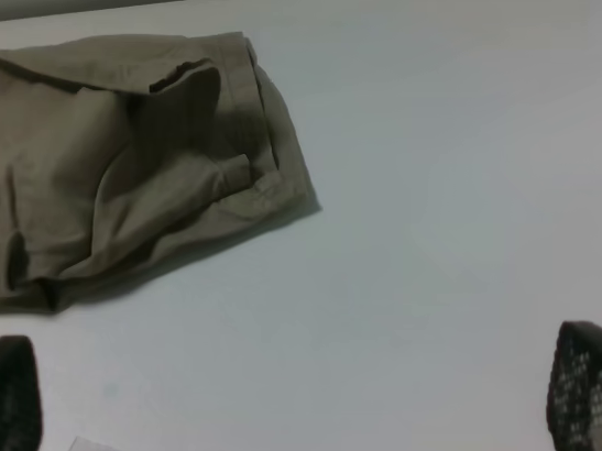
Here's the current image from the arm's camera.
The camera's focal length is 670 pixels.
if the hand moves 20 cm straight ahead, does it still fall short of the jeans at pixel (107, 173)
yep
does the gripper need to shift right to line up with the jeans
nope
